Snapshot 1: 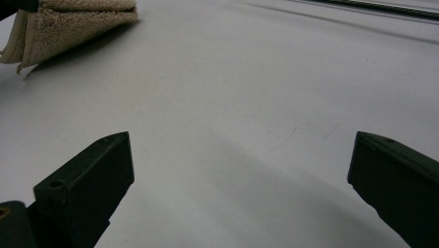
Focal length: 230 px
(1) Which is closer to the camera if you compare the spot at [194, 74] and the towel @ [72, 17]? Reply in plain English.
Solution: The spot at [194, 74] is nearer the lens.
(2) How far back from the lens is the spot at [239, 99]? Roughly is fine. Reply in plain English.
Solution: Looks like 173 mm.
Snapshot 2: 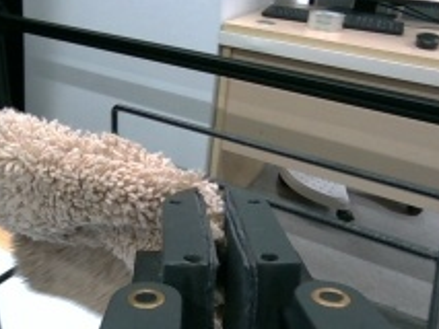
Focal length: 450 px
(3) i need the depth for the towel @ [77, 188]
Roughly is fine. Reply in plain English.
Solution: It's about 129 mm away.
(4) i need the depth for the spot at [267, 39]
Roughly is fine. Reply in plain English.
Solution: Roughly 1336 mm.
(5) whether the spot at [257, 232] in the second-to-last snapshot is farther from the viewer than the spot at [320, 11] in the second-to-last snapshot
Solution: No.
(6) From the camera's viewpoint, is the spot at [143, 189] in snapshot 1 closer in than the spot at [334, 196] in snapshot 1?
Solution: No.
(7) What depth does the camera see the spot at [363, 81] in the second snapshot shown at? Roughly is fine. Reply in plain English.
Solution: Roughly 1276 mm.
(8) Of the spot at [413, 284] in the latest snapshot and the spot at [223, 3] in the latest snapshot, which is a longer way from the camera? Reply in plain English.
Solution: Looks like the spot at [413, 284] in the latest snapshot.
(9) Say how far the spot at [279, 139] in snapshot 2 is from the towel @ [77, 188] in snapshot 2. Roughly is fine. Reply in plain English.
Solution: About 1375 mm apart.
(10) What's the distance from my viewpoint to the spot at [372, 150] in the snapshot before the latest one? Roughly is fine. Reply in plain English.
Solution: About 77 mm from the camera.
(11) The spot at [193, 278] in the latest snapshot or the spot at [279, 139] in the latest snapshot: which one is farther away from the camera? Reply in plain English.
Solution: The farther one is the spot at [279, 139] in the latest snapshot.
